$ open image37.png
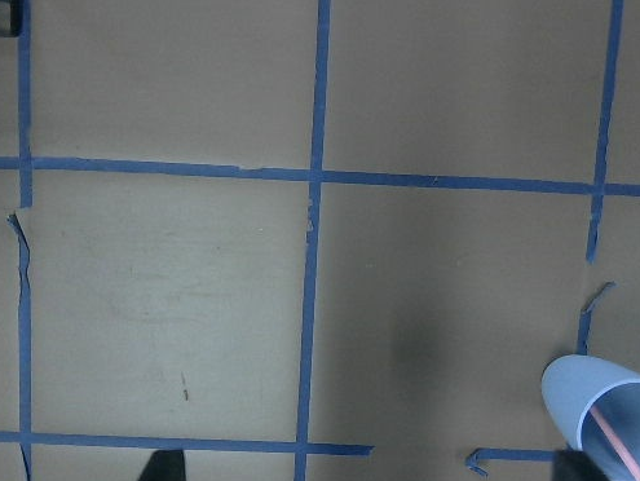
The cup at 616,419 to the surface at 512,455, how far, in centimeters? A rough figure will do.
9
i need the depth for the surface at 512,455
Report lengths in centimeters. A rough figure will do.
53
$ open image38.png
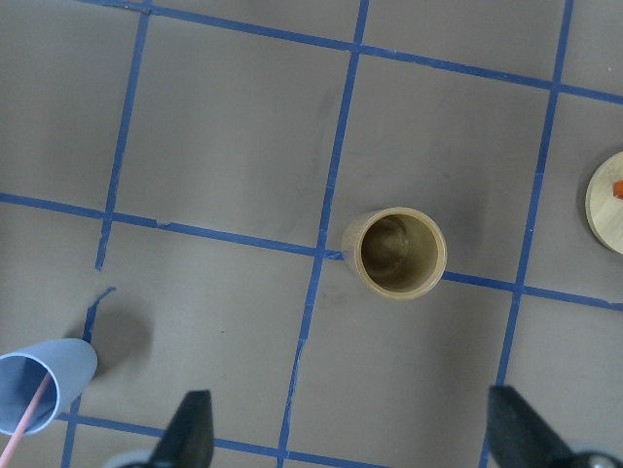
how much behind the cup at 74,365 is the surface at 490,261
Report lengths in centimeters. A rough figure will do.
8
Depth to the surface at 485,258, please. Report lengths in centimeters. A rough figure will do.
53
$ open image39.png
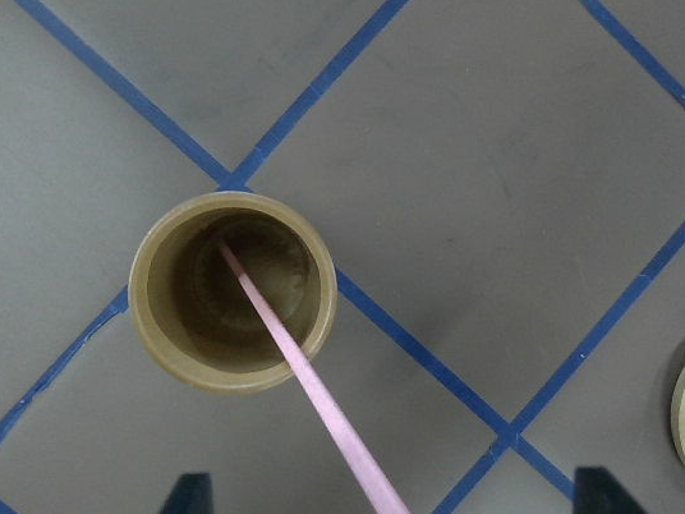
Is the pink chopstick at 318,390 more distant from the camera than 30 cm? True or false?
false
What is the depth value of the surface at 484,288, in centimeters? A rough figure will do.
38
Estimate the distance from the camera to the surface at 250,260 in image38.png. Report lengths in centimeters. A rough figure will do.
52
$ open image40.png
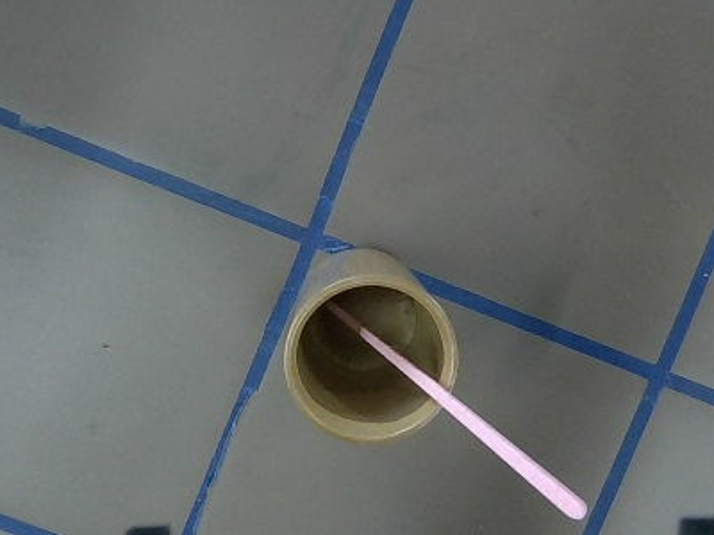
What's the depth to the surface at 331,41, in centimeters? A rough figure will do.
50
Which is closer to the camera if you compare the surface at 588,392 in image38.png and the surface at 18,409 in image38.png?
surface at 18,409 in image38.png
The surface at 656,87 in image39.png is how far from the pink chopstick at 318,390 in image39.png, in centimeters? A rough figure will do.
32
